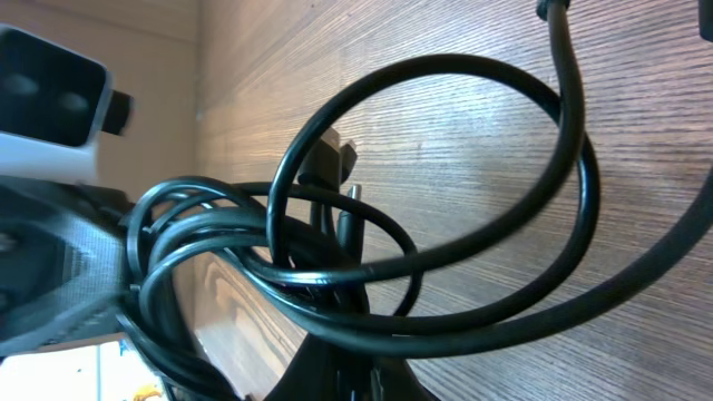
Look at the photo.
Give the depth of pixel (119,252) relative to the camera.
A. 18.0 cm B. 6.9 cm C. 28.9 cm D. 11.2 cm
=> D.
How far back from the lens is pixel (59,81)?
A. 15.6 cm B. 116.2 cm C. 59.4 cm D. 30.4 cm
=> A.
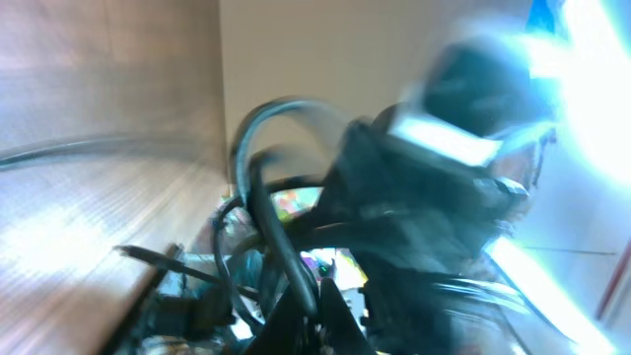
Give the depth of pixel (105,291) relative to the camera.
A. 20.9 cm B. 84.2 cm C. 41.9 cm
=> C.
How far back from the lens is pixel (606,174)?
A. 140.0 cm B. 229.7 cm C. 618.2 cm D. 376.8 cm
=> B.
